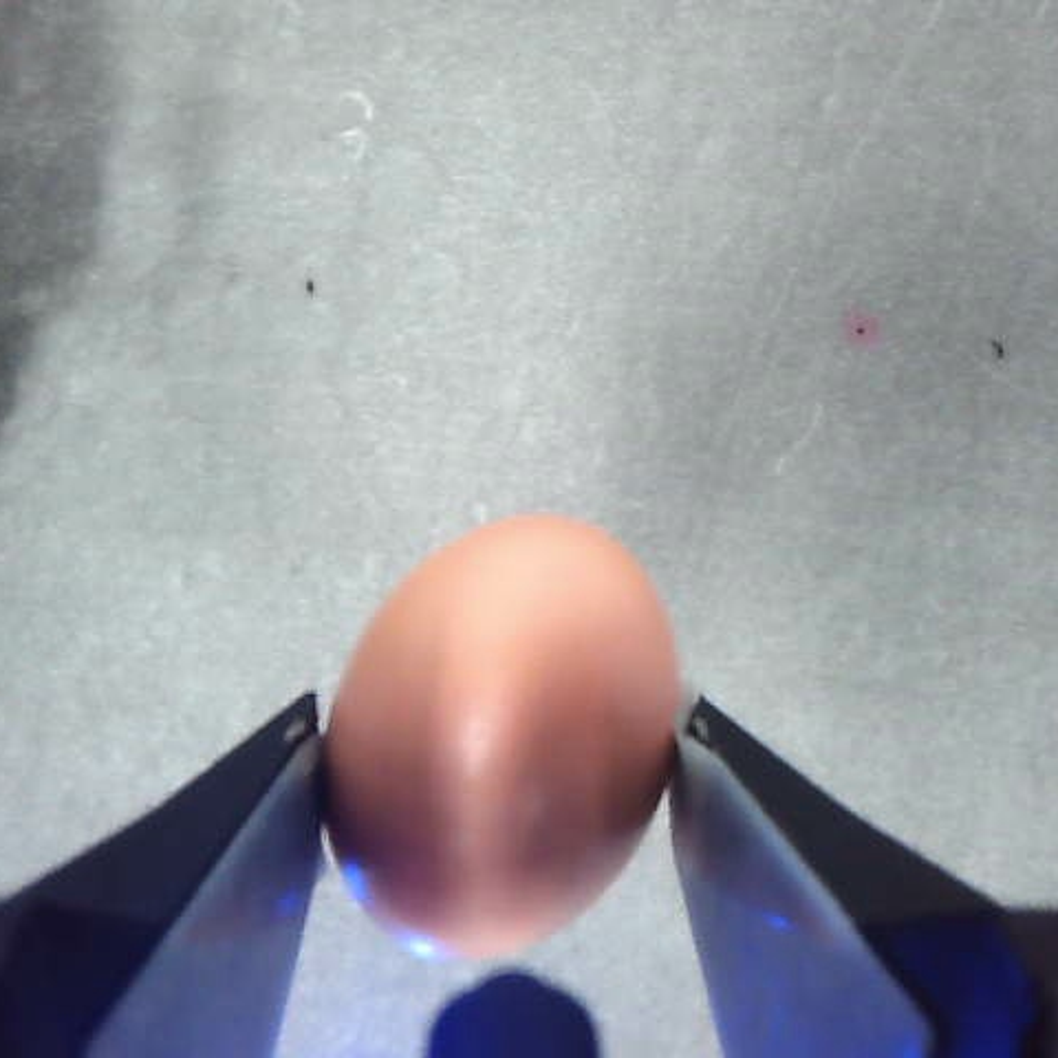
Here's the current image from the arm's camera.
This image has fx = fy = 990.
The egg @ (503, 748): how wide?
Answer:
4.0 cm or so.
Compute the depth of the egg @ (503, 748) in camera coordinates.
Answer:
Somewhere near 10.4 cm.
